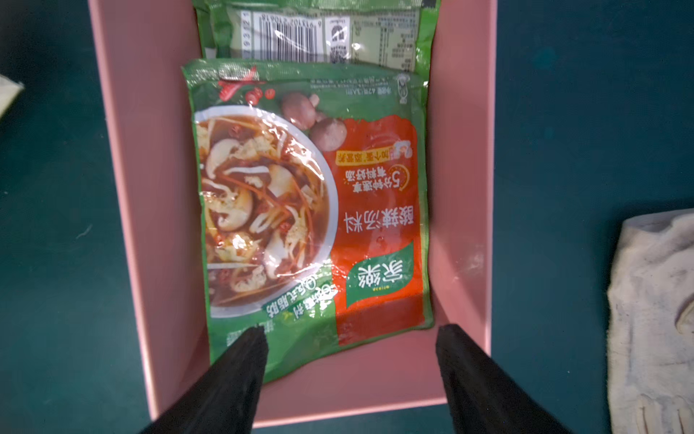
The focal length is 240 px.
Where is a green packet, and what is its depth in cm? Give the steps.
Pixel: (309, 134)
Edges: (201, 221), (427, 213)
Span in the image = √((427 − 201)² + (221 − 213)²) = 226 px
True span ≈ 13.7 cm
Depth = focal length × true span / span in the image = 240 × 13.7 / 226 = 14.5 cm
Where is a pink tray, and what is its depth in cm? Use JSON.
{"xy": [145, 33], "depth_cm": 11.2}
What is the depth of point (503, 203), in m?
0.20
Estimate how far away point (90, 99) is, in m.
0.17
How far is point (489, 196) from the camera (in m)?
0.11
